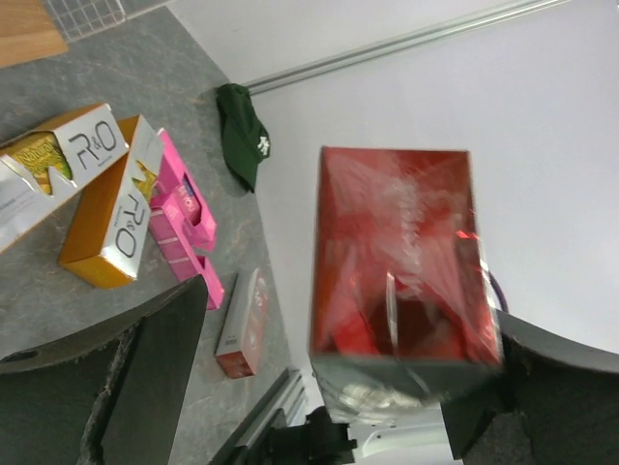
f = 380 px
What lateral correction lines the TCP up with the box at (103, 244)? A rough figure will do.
Close to 0.17 m left.
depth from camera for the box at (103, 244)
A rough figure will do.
It's roughly 0.31 m from the lens.
